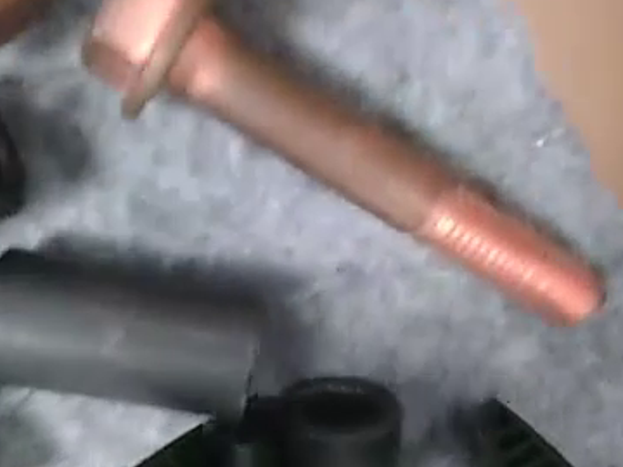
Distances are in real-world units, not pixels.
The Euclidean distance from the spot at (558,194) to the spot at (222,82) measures 5.2 centimeters.
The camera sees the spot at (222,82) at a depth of 9.7 centimeters.
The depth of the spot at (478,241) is 11.0 centimeters.
